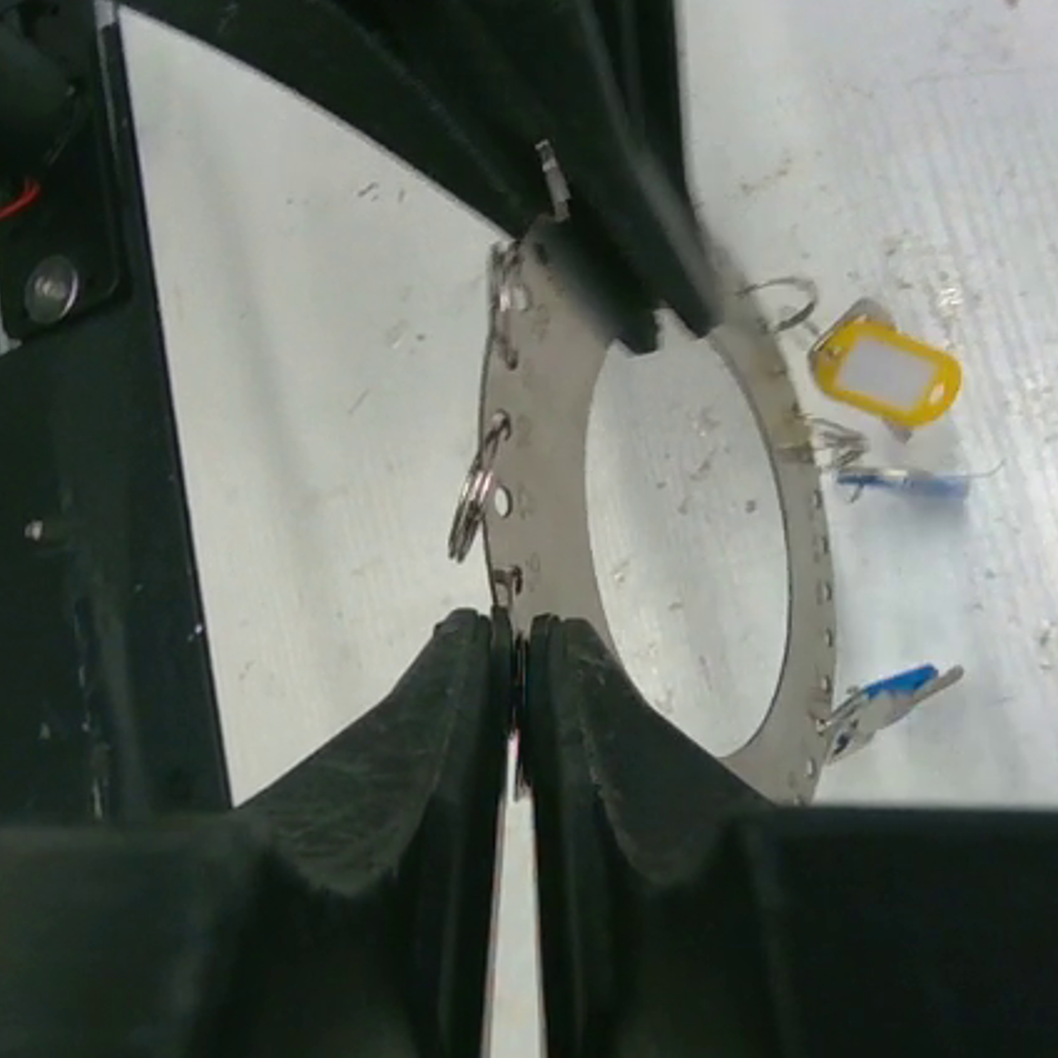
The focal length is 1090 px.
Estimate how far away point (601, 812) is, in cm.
7.8
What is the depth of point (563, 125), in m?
0.17
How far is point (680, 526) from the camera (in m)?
0.36
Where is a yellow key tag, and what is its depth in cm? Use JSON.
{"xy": [877, 372], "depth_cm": 34.5}
